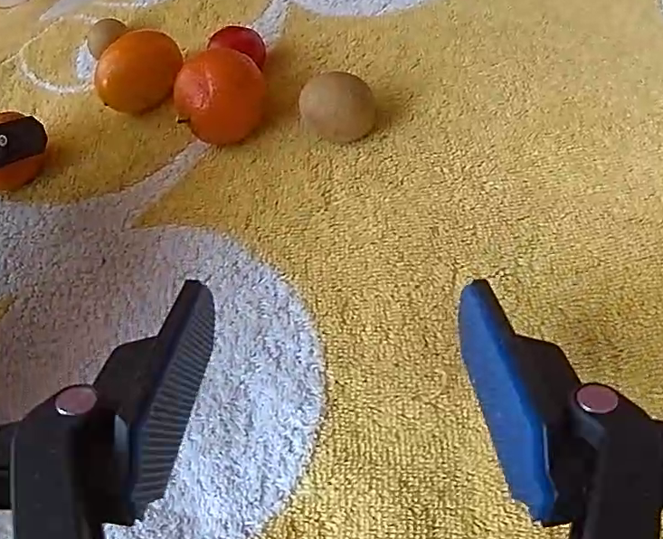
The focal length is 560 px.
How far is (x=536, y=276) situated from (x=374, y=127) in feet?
0.290

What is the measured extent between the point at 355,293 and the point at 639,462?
0.381 ft

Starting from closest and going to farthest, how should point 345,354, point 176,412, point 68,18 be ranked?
point 176,412
point 345,354
point 68,18

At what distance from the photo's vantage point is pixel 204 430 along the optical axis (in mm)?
163

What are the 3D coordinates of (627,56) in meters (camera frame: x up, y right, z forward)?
(0.083, 0.124, 0.195)

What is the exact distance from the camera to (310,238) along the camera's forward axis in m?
0.191

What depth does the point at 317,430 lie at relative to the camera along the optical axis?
0.508 feet

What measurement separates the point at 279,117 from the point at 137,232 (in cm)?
7.6

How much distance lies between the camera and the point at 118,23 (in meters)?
0.279

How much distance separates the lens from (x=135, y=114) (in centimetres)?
25.4

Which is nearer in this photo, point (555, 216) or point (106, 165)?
point (555, 216)

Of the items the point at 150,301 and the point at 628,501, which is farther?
the point at 150,301

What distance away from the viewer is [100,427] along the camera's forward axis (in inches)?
3.13

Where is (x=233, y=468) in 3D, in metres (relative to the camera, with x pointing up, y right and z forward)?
(-0.059, -0.028, 0.154)

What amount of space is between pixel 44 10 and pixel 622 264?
43.0 cm

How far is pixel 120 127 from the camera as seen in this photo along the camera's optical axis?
0.252 meters

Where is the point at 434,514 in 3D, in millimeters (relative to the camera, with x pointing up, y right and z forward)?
(-65, 26, 135)

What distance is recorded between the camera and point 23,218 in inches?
9.29

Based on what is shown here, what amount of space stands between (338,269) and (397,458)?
0.065 meters

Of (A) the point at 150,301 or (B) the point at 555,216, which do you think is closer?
(B) the point at 555,216

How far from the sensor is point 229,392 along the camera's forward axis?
168mm

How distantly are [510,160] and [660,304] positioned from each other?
2.92 inches

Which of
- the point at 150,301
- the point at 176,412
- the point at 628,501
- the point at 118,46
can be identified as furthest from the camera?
the point at 118,46
